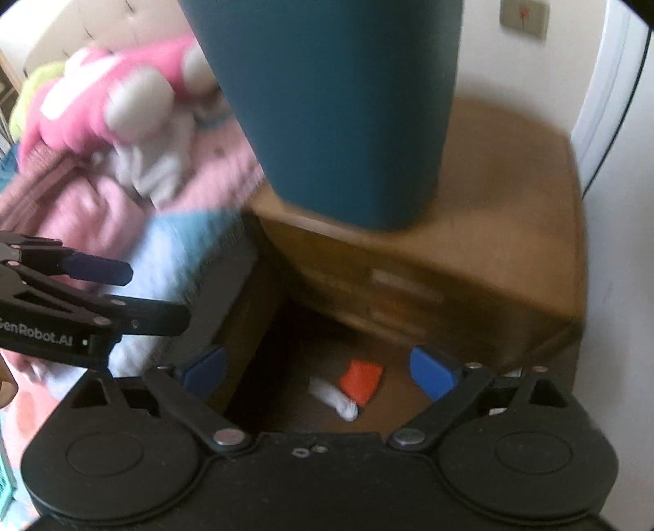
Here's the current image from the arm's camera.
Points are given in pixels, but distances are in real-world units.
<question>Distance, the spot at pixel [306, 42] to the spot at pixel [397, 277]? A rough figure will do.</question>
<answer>29 cm</answer>
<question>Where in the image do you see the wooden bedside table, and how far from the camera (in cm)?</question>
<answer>[503, 213], 30 cm</answer>
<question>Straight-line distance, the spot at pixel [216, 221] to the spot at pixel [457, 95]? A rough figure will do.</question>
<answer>47 cm</answer>
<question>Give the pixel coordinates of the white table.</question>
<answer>not visible</answer>
